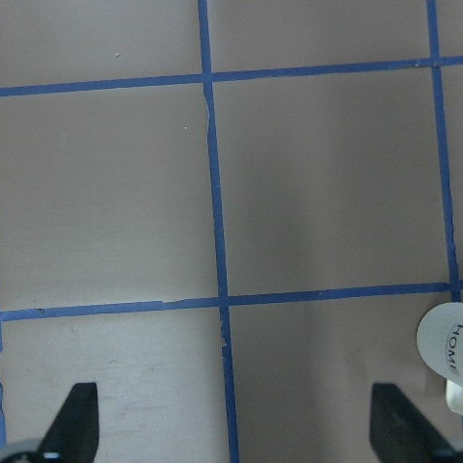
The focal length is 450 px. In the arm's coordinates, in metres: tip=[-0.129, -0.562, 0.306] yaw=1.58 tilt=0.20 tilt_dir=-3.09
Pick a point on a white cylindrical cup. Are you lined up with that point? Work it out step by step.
White cylindrical cup: at (458, 335)
Where the gripper would land: (214, 315)
Gap right in the image ~ 0.209 m
Gap up in the image ~ -0.014 m
Image right, in the arm's axes = (cos(yaw), sin(yaw)) = (cos(1.58), sin(1.58)) = (-0.009, 1.000)
Image up, in the arm's axes = (-sin(yaw), cos(yaw)) = (-1.000, -0.009)
Move = gap right * image right + gap up * image up = 0.209 * (-0.009, 1.000) + (-0.014) * (-1.000, -0.009) = (0.012, 0.209) m
Goal = tip + move = (-0.129, -0.562) + (0.012, 0.209) = (-0.117, -0.353) m
Length of the move = sqrt(0.012**2 + 0.209**2) = 0.209 m
Lined up (within 0.02 m)? 0.209 >= 0.02, so no
